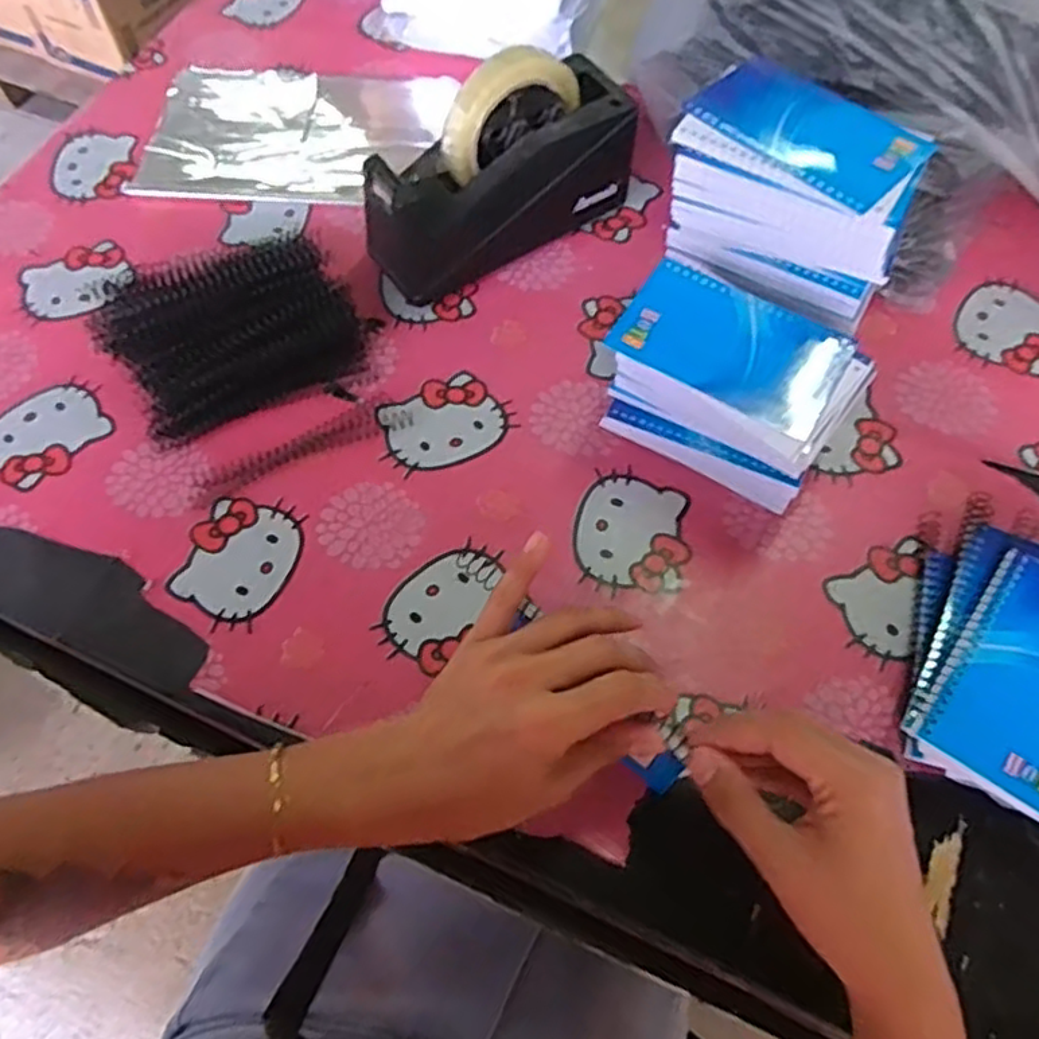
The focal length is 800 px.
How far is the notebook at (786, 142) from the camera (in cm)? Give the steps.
Opposite edges: (697, 95), (908, 182)
Physical span ≈ 13.5 cm
Span in pixels = √((908 − 697)² + (182 − 95)²) = 228 px
Distance from the camera = focal length × physical span ÷ span in pixels = 800 × 13.5 ÷ 228 = 47.4 cm
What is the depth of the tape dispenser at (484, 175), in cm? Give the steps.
Opposite edges: (366, 249), (637, 106)
Physical span ≈ 22.2 cm
Span in pixels = √((637 − 366)² + (249 − 106)²) = 306 px
Distance from the camera = focal length × physical span ÷ span in pixels = 800 × 22.2 ÷ 306 = 58.0 cm
